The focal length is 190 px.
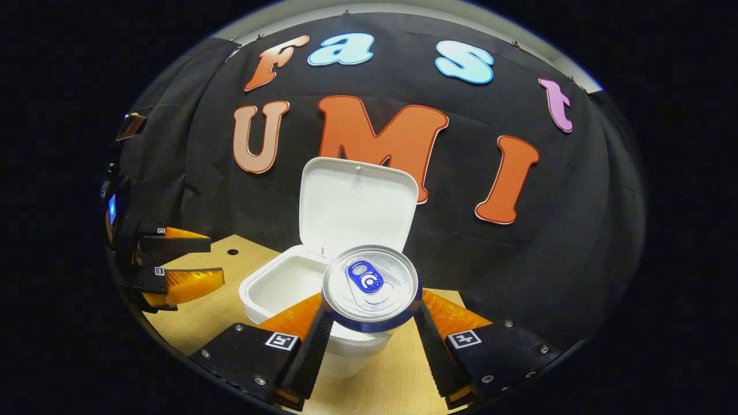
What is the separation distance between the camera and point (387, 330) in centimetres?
9.8

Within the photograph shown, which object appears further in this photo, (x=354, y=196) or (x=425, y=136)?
(x=425, y=136)

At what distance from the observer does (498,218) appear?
42.0 centimetres

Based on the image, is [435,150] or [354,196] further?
[435,150]

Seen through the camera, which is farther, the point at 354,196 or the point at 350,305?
the point at 354,196

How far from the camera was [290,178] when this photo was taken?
1.702 ft

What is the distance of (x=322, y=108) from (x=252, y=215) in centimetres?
50.7

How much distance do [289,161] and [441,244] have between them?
52.3 cm

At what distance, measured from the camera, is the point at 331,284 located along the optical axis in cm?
11.2

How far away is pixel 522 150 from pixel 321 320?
1.859ft

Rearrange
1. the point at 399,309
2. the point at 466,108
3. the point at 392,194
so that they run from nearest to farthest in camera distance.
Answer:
the point at 399,309 → the point at 392,194 → the point at 466,108

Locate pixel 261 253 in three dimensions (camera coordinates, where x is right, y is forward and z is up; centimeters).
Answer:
(-44.1, 64.0, -19.1)

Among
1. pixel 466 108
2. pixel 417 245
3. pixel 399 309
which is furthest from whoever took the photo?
pixel 417 245

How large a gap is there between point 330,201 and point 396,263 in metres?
0.187

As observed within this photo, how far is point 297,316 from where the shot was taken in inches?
3.79

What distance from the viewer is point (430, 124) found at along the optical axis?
0.385 m

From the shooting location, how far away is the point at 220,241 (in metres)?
0.643

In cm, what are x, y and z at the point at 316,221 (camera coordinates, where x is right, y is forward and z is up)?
(-8.8, 29.2, -1.6)

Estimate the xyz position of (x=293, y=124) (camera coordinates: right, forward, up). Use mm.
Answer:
(-225, 453, 294)

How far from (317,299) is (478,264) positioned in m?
0.534

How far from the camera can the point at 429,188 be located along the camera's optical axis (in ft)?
1.464

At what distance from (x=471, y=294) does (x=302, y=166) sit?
737 mm

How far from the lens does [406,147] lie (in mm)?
418
